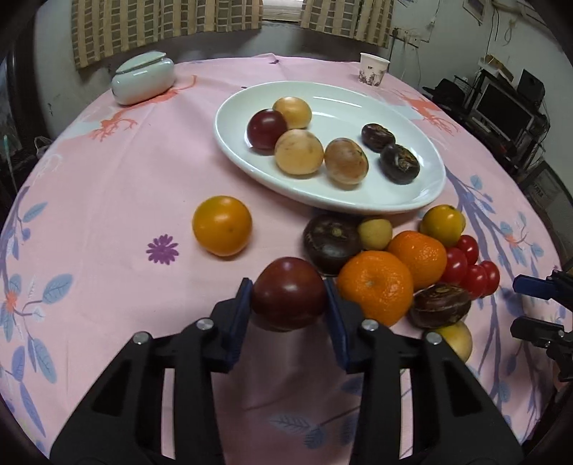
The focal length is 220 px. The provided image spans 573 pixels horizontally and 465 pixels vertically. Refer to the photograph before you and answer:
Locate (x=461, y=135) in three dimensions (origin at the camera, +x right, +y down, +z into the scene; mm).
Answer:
(379, -199, 331)

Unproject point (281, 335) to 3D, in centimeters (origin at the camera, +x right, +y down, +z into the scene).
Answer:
(-0.3, 6.2, 11.6)

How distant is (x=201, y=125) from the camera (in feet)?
0.772

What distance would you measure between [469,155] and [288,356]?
43.9 cm

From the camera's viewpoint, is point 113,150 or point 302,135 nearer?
point 302,135

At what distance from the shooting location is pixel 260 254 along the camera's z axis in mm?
147

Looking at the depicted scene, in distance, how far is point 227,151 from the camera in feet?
0.513

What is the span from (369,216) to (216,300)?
4.66 inches

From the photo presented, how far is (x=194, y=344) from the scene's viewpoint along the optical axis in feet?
0.212

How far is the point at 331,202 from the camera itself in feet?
0.451

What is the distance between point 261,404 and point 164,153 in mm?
237

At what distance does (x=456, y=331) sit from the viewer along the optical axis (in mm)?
94

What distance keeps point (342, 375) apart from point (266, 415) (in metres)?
0.048

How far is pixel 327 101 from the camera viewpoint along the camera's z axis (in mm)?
282

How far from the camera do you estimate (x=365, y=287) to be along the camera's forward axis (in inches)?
4.09

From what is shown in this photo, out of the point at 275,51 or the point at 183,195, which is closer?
the point at 183,195

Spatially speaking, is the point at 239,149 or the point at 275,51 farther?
the point at 275,51
